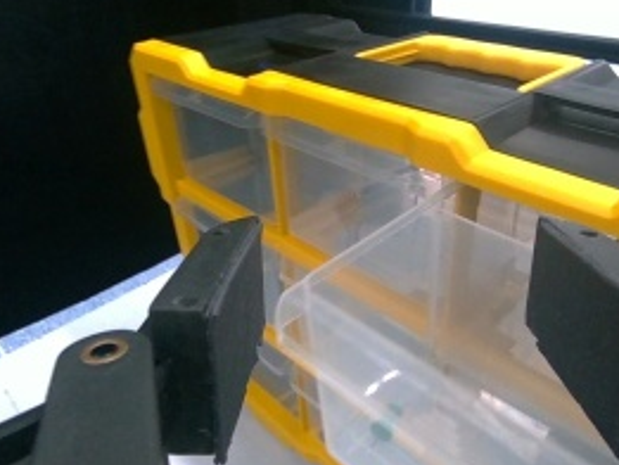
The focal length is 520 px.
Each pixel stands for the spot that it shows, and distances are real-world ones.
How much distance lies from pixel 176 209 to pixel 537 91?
0.288 metres

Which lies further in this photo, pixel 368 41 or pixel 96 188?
pixel 96 188

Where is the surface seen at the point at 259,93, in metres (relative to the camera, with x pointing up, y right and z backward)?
(0.071, -0.025, -0.266)

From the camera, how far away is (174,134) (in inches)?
15.09

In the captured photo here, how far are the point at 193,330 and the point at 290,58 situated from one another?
28.8 cm

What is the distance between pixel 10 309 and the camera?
1.286 meters

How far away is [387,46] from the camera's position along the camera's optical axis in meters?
0.319

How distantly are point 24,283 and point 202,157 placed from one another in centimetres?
110.9

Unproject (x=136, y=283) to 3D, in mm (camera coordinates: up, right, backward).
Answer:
(-139, -467, -1444)

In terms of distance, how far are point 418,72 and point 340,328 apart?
162mm

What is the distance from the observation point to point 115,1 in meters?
1.158

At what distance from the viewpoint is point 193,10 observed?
128.1cm

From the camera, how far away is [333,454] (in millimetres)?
192

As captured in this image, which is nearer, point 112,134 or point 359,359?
point 359,359

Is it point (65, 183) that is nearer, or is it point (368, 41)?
point (368, 41)

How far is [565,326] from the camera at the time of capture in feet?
0.288

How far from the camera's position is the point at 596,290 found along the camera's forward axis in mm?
79
